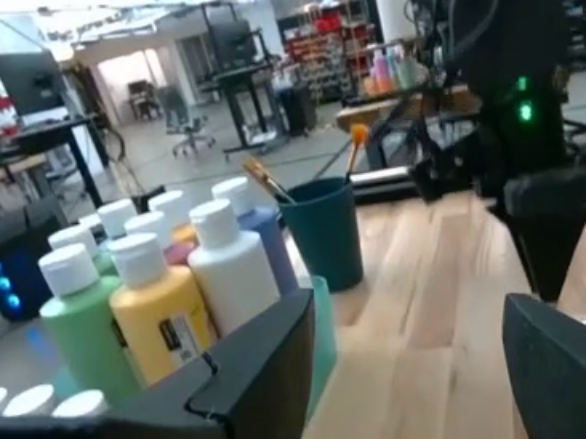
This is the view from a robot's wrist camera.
fingertips—the cup seen at (321, 218) distance in centimetres? Answer in JSON. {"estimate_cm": 37.1}
